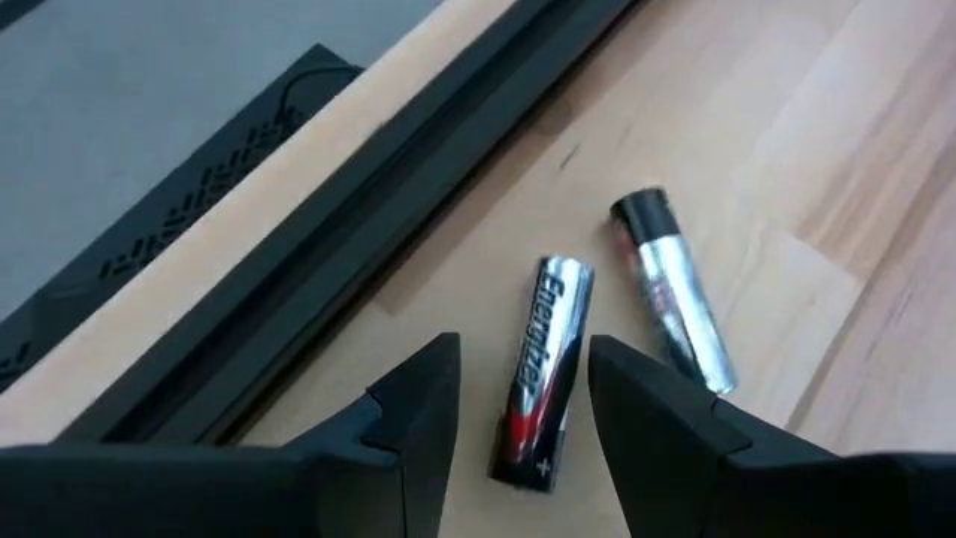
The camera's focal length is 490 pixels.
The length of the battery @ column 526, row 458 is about 0.05 m.
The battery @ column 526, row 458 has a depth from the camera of 0.10 m.
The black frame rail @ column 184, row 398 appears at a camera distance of 0.09 m.
